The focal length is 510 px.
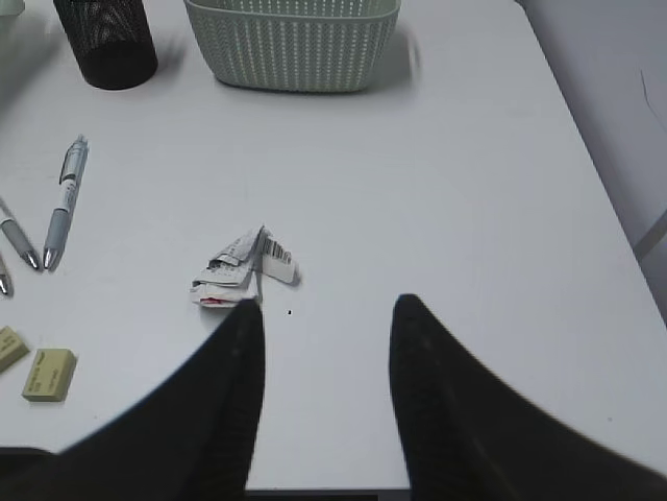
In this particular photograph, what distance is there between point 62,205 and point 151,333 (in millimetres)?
143

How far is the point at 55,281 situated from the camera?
1.220 feet

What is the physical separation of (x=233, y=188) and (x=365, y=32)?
6.91 inches

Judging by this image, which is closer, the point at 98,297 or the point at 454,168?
the point at 98,297

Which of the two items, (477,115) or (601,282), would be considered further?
(477,115)

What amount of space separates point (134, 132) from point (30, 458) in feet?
0.91

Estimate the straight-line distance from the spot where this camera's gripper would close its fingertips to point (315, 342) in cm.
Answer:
23.4

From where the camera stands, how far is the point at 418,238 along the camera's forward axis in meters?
0.41

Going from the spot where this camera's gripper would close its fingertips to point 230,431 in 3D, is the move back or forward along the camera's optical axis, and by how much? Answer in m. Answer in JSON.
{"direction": "back", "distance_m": 0.038}

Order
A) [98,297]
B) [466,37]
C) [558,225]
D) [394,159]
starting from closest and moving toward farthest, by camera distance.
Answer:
[98,297] → [558,225] → [394,159] → [466,37]

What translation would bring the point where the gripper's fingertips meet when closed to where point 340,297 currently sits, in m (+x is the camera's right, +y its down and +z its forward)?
(0.005, 0.023, 0.249)

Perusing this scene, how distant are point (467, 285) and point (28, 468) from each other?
304 mm

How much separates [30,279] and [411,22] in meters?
0.46

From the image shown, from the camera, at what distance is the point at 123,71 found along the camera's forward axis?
19.25 inches

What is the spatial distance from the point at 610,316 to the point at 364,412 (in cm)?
19.1

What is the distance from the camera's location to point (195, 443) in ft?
0.22

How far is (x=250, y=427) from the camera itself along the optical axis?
0.10 meters

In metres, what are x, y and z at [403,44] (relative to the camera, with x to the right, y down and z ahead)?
(0.074, -0.204, 0.561)

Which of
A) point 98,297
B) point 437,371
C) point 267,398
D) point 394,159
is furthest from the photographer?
point 394,159

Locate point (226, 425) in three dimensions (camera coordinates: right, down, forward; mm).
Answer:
(-17, 30, 79)

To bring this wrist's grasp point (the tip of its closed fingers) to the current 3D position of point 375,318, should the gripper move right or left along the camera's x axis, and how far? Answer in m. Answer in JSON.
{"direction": "right", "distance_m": 0.029}

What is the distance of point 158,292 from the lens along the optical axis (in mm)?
368

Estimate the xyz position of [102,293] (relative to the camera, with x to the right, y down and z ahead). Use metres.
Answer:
(-0.166, 0.044, 0.367)

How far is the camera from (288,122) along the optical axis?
48.0cm

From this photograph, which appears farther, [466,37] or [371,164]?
[466,37]

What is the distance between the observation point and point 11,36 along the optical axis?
1.790 feet

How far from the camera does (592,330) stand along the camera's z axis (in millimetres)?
361
